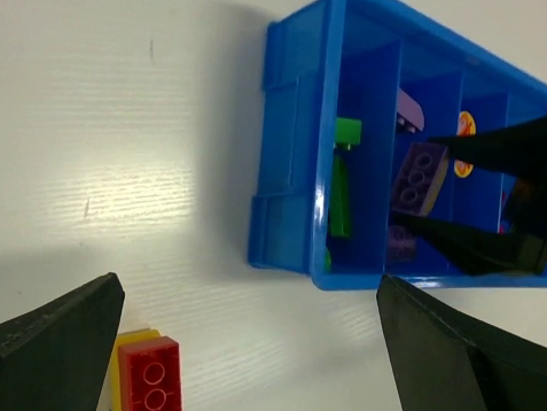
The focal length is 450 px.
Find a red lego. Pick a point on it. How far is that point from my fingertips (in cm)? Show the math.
Where the fingertips would meet: at (247, 285), depth ≈ 14.9 cm
Red lego: at (147, 363), depth ≈ 26.2 cm
Ahead = object depth − fingertip depth = 26.2 − 14.9 = 11.3 cm
Right of the fingertips ≈ -6.4 cm
Down from the fingertips ≈ 6.0 cm
Total distance = √(ahead² + right² + down²) = √(11.3² + (-6.4)² + 6.0²) = 14.3 cm
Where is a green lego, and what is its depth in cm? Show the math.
Location: (349, 128)
Opposite edges: (346, 149), (349, 118)
Apparent span = √((349 − 346)² + (149 − 118)²) = 31 px
Physical span ≈ 2.5 cm
Depth = focal length × physical span ÷ apparent span = 450 × 2.5 ÷ 31 = 36.3 cm
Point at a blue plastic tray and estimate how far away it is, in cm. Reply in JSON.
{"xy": [364, 45], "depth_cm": 35.0}
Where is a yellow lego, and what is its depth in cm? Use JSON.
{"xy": [142, 334], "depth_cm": 29.3}
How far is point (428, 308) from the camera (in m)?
0.108
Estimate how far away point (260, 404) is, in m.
0.358
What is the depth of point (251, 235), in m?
0.345
